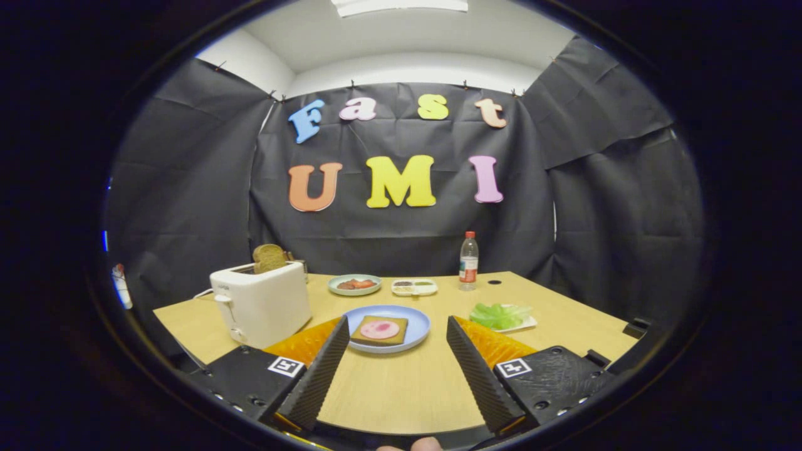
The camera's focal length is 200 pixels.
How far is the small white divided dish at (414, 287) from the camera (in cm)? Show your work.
Physical size ≈ 16.4 cm
Opposite edges: (391, 287), (437, 287)
Size in the image = 437 - 391 = 46 px
Distance = focal length * physical size / size in the image = 200 * 16.4 / 46 = 71.3 cm
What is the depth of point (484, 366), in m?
0.071
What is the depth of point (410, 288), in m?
0.682
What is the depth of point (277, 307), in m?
0.280
